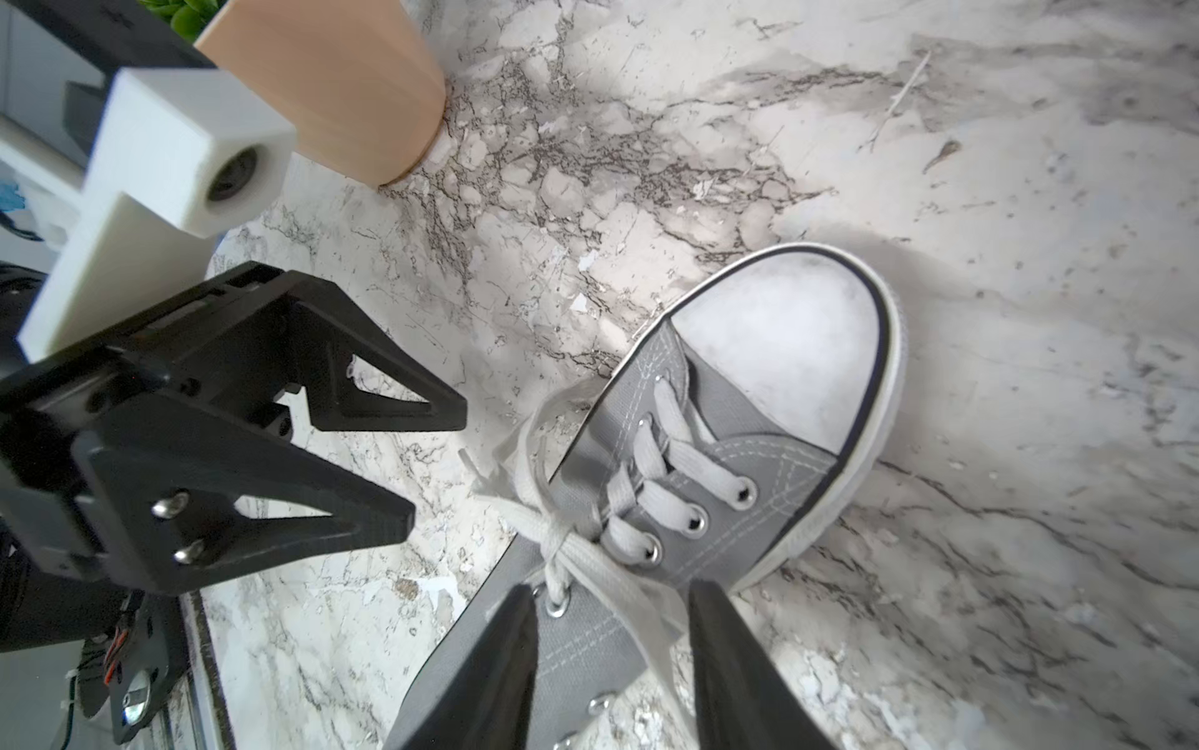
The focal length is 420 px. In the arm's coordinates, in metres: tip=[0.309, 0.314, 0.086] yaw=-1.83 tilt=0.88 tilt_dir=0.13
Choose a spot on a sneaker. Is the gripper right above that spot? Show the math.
Sneaker: pixel (726, 446)
Going straight down, the gripper lands at: (647, 594)
Offset right in the picture: about 0.025 m
Offset up in the picture: about 0.040 m
Picture right, in the arm's axes = (cos(yaw), sin(yaw)) = (cos(-1.83), sin(-1.83)) = (-0.256, -0.967)
Picture up, in the arm's axes = (-sin(yaw), cos(yaw)) = (0.967, -0.256)
Move = offset right * picture right + offset up * picture up = 0.025 * (-0.256, -0.967) + 0.040 * (0.967, -0.256) = (0.032, -0.034) m
Target = tip + move = (0.309, 0.314) + (0.032, -0.034) = (0.341, 0.280) m
Distance to move = sqrt(0.032^2 + (-0.034)^2) = 0.047 m
Lined up (within 0.02 m)? 0.047 >= 0.02, so no
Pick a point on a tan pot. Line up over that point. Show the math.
Tan pot: pixel (339, 64)
Going straight down, the gripper lands at: (647, 594)
Offset right in the picture: about -0.174 m
Offset up in the picture: about 0.257 m
Picture right, in the arm's axes = (cos(yaw), sin(yaw)) = (cos(-1.83), sin(-1.83)) = (-0.256, -0.967)
Picture up, in the arm's axes = (-sin(yaw), cos(yaw)) = (0.967, -0.256)
Move = offset right * picture right + offset up * picture up = -0.174 * (-0.256, -0.967) + 0.257 * (0.967, -0.256) = (0.293, 0.102) m
Target = tip + move = (0.309, 0.314) + (0.293, 0.102) = (0.602, 0.416) m
Distance to move = sqrt(0.293^2 + 0.102^2) = 0.310 m
Lined up before moving (within 0.02 m)? 0.310 >= 0.02, so no
